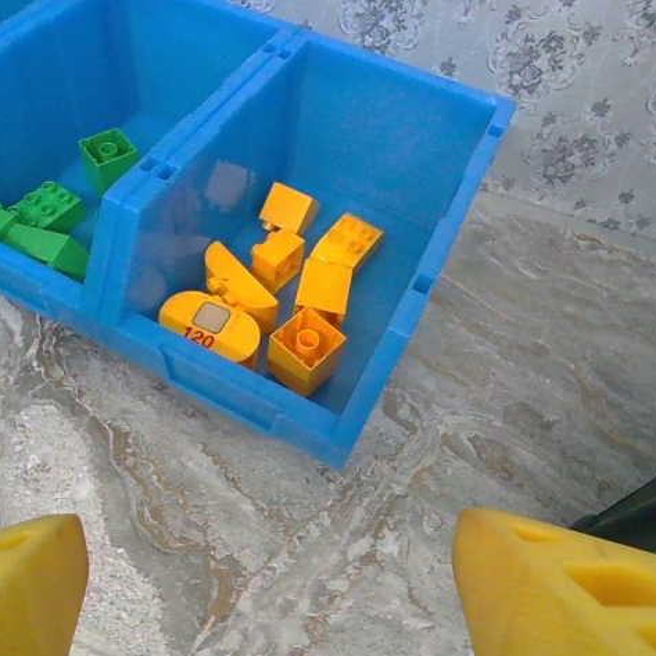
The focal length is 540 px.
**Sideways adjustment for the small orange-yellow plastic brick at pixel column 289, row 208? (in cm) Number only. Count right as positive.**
1.7

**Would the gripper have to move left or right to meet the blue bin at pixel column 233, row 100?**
left

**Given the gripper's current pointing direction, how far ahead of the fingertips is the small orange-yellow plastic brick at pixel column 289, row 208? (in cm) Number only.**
32.4

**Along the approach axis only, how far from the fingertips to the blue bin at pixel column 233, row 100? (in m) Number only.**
0.275

